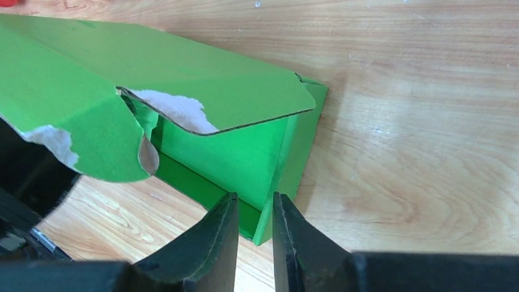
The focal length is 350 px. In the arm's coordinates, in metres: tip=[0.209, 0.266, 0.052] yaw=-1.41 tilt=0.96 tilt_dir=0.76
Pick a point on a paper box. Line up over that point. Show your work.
Paper box: pixel (209, 117)
Spot straight below the gripper: (293, 187)
Error right in the picture ≈ 0.023 m, ignoring height (the point only appears left of the landing spot because of the viewpoint)
Error up in the picture ≈ 0.038 m
Picture right, in the arm's axes = (cos(yaw), sin(yaw)) = (cos(-1.41), sin(-1.41)) = (0.160, -0.987)
Picture up, in the arm's axes = (-sin(yaw), cos(yaw)) = (0.987, 0.160)
Move = error right · picture right + error up · picture up = 0.023 · (0.160, -0.987) + 0.038 · (0.987, 0.160) = (0.041, -0.017) m
Goal = tip + move = (0.209, 0.266) + (0.041, -0.017) = (0.250, 0.249) m
Length of the move = √(0.041² + (-0.017)²) = 0.044 m
Lined up before moving (within 0.02 m)? 0.044 ≥ 0.02, so no
